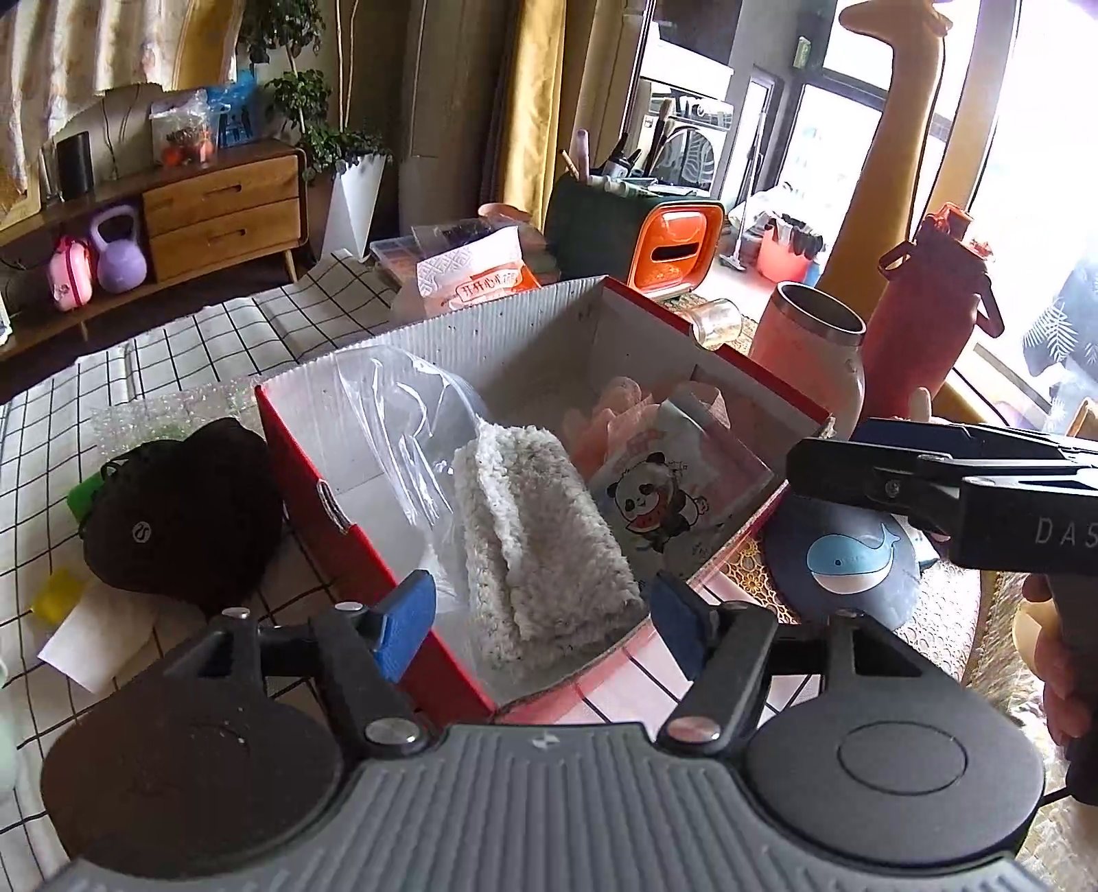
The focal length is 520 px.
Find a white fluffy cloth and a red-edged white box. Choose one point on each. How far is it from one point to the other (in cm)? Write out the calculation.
White fluffy cloth: pixel (550, 577), depth ≈ 25.6 cm
Red-edged white box: pixel (539, 354), depth ≈ 39.9 cm
Difference across the image ≈ 14.2 cm
Depth difference = 39.9 - 25.6 = 14.3 cm
Straight-line distance = sqrt(difference across the image^2 + depth difference^2) = sqrt(14.2^2 + 14.3^2) = 20.2 cm
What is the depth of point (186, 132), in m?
1.021
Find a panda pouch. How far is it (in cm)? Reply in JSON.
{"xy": [672, 493], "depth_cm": 29.1}
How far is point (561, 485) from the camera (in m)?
0.282
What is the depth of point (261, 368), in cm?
42.2
